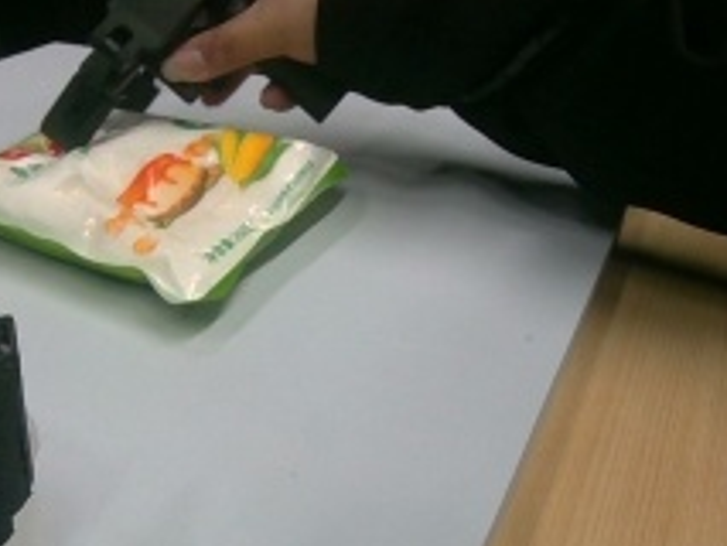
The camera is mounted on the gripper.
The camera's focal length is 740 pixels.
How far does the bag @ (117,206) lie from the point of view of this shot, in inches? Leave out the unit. 12.8
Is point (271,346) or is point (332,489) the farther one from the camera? point (271,346)
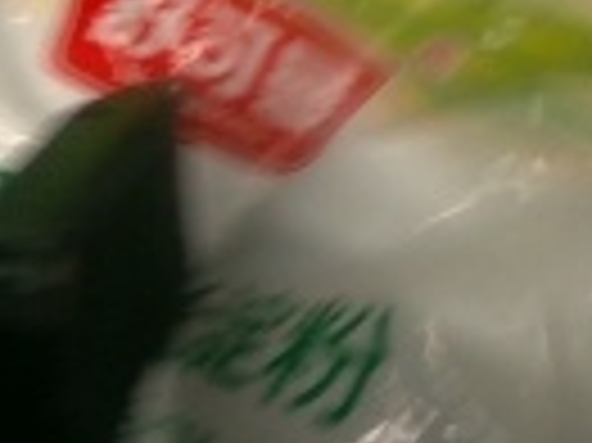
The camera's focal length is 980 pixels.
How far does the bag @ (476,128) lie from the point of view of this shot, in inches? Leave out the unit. 3.5
